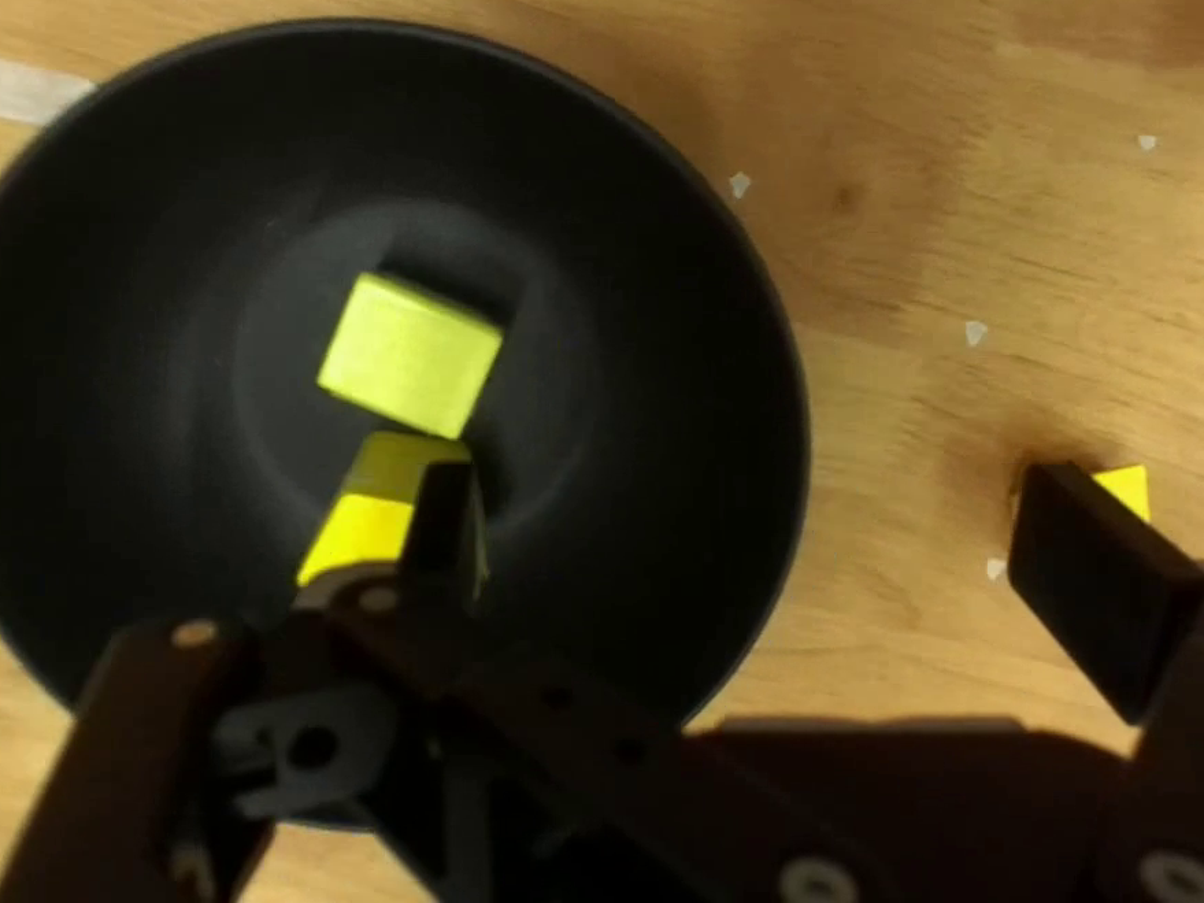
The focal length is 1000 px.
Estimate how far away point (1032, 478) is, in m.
0.156
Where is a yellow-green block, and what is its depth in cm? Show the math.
Location: (415, 345)
Edge pixels: (338, 326), (482, 387)
Apparent size = √((482 - 338)² + (387 - 326)²) = 156 px
Real size ≈ 3.4 cm
Depth = focal length · real size / apparent size = 1000 · 3.4 / 156 = 21.8 cm
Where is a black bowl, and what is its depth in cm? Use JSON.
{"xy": [306, 154], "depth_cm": 22.3}
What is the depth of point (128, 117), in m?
0.179
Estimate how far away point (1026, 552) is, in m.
0.158
